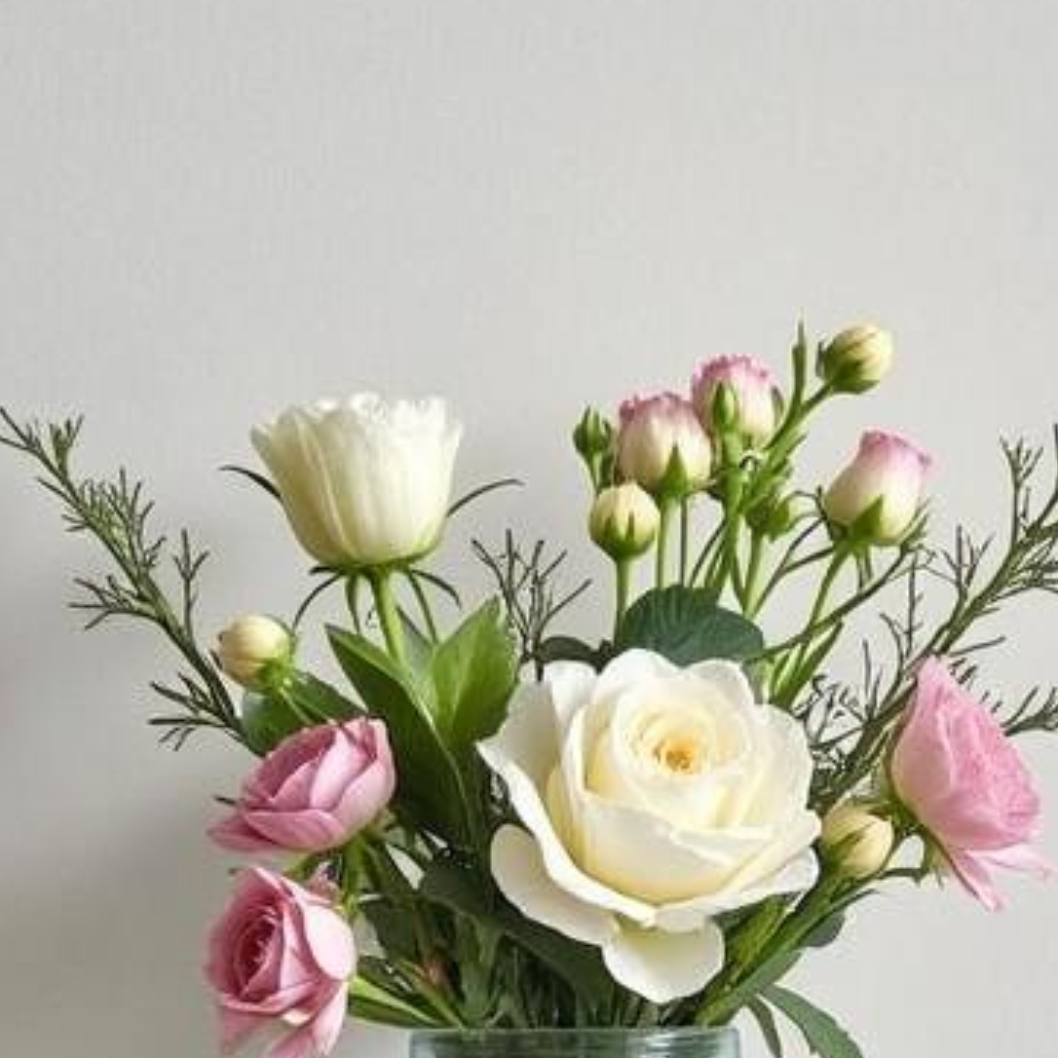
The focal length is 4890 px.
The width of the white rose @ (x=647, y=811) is 7.6 cm.
